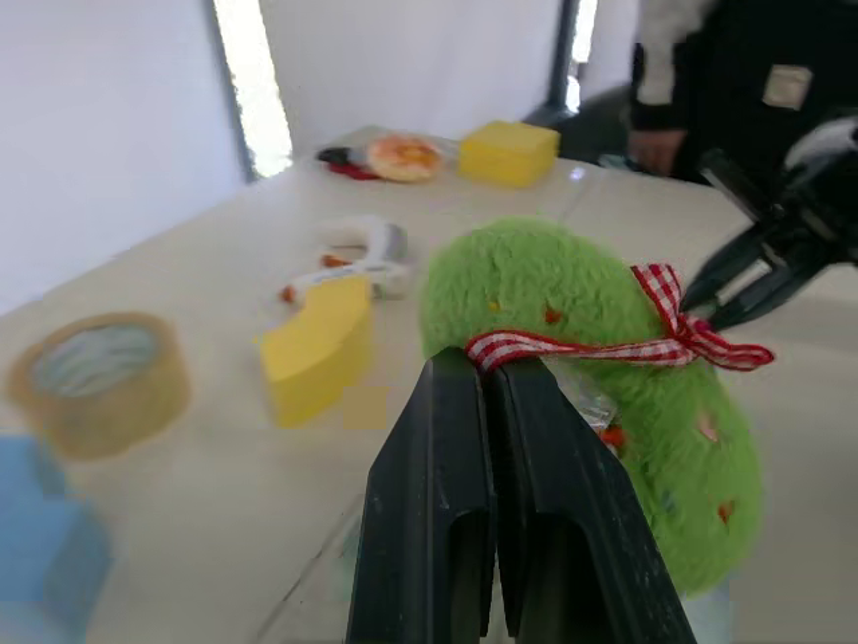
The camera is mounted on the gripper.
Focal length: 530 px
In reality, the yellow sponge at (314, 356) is 6cm wide.
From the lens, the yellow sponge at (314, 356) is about 36cm away.
